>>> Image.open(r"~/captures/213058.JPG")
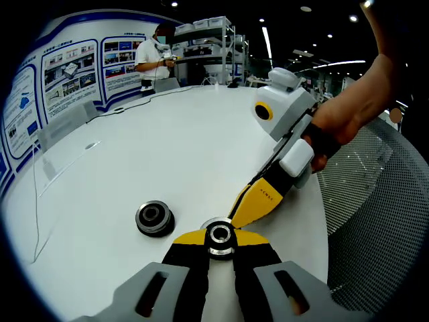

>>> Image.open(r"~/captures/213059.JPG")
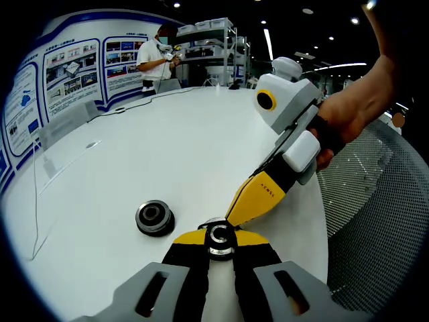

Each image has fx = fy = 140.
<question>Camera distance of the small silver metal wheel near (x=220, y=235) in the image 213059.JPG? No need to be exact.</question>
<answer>5 inches</answer>
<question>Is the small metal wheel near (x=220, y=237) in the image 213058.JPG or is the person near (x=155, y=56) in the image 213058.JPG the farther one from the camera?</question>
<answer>the person</answer>
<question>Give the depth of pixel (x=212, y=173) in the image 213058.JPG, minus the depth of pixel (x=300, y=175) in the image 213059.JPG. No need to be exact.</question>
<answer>4 inches</answer>
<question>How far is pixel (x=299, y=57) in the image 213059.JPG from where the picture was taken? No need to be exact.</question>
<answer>161 inches</answer>
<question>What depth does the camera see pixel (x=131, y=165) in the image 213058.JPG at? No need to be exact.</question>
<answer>9 inches</answer>
